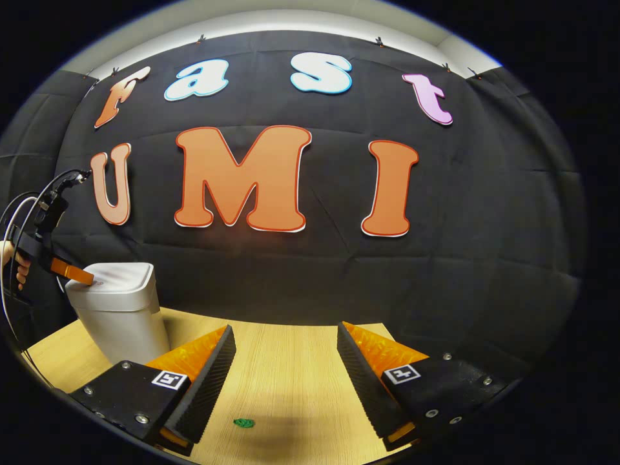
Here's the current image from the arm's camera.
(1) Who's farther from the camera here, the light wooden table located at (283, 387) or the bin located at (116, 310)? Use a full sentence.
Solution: Between the light wooden table located at (283, 387) and the bin located at (116, 310), the more distant from the lens is the light wooden table.
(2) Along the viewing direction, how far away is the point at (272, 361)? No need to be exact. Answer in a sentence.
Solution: The distance from the camera to the point at (272, 361) comes out to 431mm.
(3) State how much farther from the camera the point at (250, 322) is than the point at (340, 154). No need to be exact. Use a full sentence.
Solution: The camera's distance to the point at (250, 322) is greater than its distance to the point at (340, 154) by 109mm.
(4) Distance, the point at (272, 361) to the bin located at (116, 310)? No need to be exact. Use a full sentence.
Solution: The 3D distance between the point at (272, 361) and the bin located at (116, 310) comes to 401mm.
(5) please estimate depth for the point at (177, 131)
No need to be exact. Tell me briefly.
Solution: Measured from the camera, the point at (177, 131) is 429mm away.
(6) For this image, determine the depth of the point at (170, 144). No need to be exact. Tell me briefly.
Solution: The camera is separated from the point at (170, 144) by 435mm.
